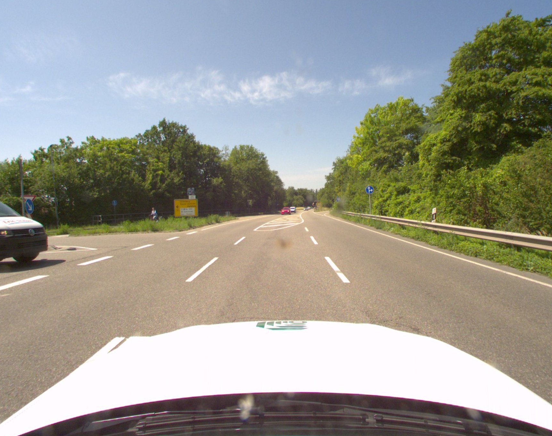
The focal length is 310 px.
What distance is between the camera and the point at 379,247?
10.7 meters

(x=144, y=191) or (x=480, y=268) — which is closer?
(x=480, y=268)

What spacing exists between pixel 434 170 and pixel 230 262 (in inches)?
534

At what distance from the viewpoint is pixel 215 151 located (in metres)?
57.0

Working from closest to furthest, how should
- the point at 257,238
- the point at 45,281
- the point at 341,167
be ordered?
the point at 45,281
the point at 257,238
the point at 341,167

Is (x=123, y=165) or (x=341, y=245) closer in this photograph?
(x=341, y=245)

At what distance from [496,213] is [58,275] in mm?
13691

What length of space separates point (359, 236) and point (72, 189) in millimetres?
29998

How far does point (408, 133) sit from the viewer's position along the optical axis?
30445 millimetres

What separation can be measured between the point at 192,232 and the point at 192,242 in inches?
202

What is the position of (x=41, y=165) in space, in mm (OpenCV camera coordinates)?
(-24562, -5452, 32578)

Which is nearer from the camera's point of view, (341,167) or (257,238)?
(257,238)

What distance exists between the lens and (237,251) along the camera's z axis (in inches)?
405

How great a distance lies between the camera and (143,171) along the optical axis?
4582cm

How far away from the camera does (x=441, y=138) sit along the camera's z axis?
16554mm

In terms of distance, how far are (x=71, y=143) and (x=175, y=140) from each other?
13.9 m

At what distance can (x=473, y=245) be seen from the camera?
9015 millimetres

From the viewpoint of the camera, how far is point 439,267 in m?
7.32

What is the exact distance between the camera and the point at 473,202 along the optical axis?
1284 cm

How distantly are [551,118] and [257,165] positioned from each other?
56.9m

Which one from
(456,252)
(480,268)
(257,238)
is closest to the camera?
(480,268)

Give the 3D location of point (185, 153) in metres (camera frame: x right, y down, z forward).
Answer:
(-13.30, -9.41, 45.69)

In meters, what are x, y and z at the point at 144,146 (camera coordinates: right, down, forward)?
(-19.47, -10.51, 45.76)
